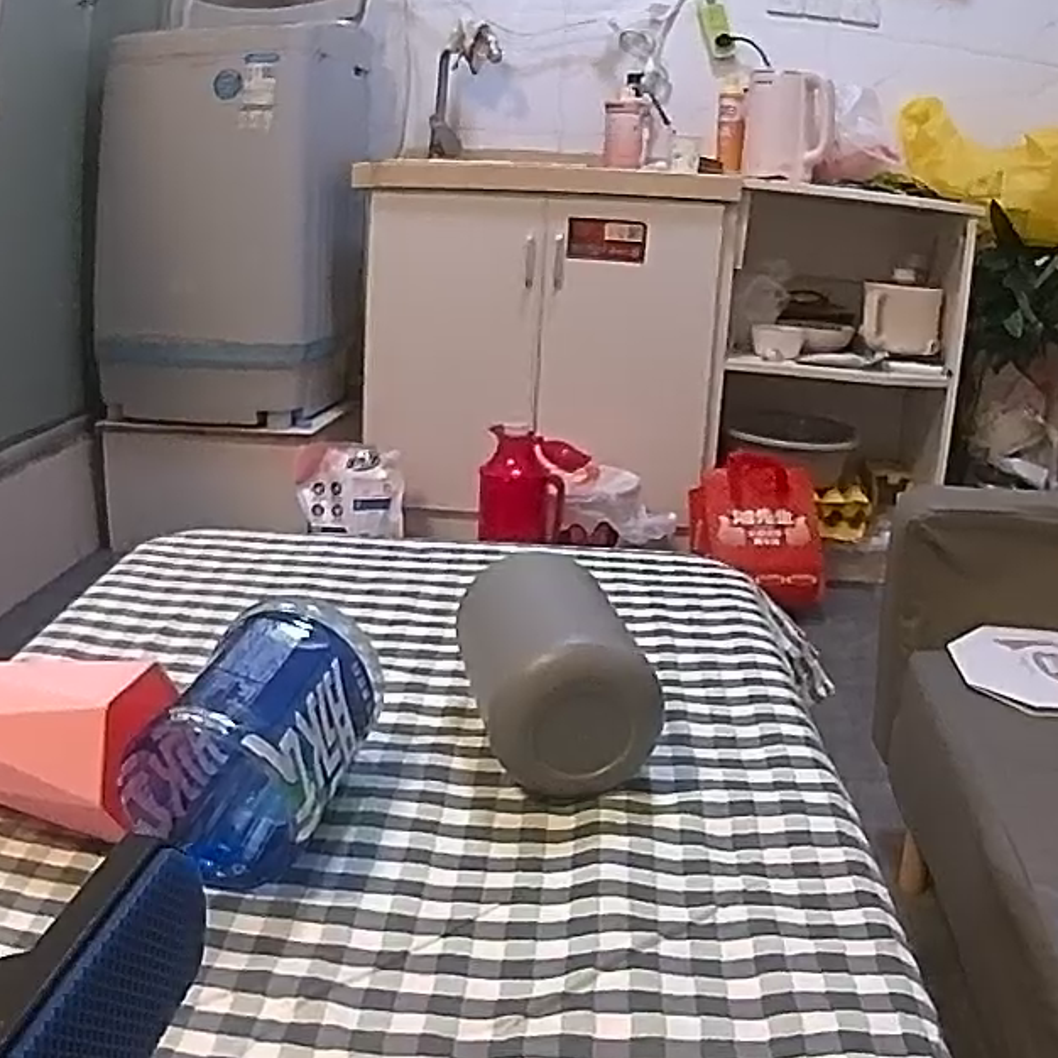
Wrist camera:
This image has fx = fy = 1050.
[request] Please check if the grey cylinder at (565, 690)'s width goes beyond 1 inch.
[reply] yes
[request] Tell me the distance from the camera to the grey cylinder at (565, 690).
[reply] 15.3 inches
